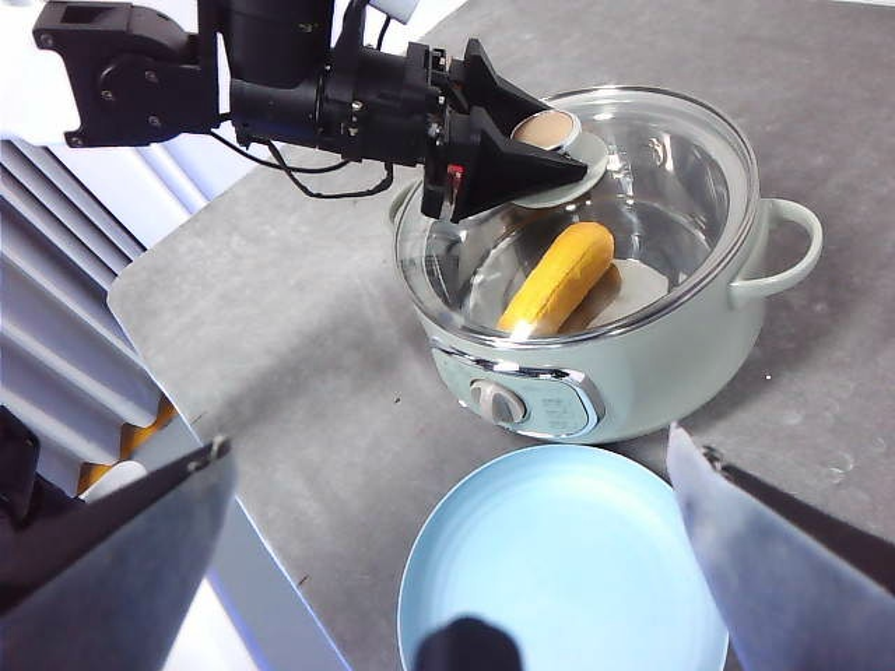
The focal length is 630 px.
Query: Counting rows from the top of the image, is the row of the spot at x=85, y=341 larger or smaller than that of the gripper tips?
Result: smaller
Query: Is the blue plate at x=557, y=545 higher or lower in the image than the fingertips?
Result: lower
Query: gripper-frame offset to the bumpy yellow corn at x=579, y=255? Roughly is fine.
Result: 0.09 metres to the right / 0.04 metres down / 0.33 metres forward
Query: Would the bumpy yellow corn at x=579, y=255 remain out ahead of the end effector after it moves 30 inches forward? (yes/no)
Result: no
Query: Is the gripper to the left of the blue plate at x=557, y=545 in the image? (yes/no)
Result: yes
